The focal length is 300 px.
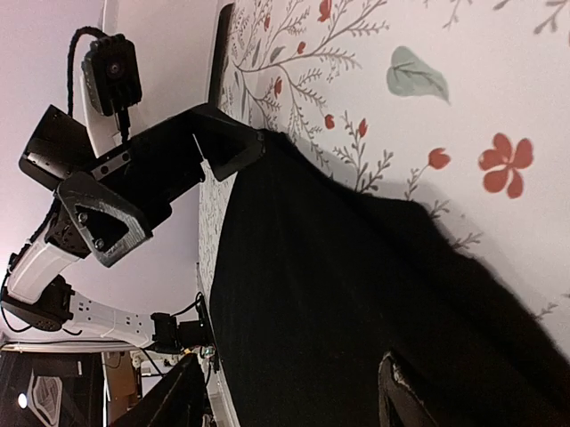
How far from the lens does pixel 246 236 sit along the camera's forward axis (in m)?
0.24

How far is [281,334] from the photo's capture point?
0.18m

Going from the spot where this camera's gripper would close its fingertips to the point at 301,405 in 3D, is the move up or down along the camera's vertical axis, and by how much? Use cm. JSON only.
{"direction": "down", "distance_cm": 6.6}

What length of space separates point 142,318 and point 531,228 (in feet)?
2.11

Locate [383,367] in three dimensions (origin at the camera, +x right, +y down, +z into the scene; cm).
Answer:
(3.2, 5.1, 8.8)

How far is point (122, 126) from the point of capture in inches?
7.64

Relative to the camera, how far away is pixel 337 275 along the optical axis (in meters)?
0.13

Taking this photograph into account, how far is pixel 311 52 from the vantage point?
156mm

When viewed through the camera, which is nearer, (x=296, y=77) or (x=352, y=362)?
(x=352, y=362)

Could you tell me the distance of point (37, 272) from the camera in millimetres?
298

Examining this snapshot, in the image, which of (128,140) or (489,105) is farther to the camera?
(128,140)

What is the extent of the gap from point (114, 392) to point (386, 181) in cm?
136.8

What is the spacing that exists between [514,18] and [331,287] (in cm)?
12.4

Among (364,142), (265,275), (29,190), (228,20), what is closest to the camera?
(364,142)

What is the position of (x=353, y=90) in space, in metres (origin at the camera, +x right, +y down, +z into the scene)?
(0.029, -0.053, 0.123)

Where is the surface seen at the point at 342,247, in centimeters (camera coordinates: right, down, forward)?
(2.3, 1.5, 12.2)

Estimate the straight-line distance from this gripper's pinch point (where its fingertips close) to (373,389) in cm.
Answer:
4.2

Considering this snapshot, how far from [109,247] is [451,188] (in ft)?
0.60

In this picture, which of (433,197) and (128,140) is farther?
(128,140)

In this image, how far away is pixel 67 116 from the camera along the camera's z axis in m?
0.22

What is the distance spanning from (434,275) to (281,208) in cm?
10.4

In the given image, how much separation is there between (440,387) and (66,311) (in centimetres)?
54.6

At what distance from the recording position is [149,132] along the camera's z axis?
20.0 centimetres

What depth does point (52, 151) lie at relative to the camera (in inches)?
7.91

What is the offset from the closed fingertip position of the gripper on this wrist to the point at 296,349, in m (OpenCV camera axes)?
(0.004, 0.029, 0.074)

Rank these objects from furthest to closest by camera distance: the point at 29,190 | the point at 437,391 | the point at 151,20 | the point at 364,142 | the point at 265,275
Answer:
the point at 29,190 → the point at 151,20 → the point at 265,275 → the point at 364,142 → the point at 437,391

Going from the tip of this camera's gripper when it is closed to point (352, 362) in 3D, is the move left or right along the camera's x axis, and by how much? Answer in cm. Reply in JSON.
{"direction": "right", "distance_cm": 2.7}
